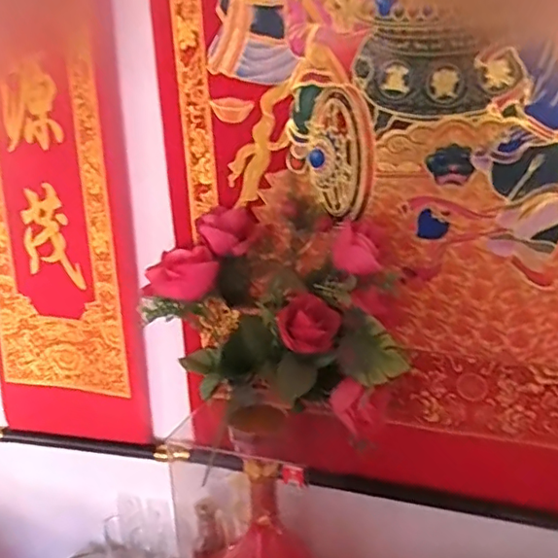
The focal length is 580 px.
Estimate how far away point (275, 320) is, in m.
0.549
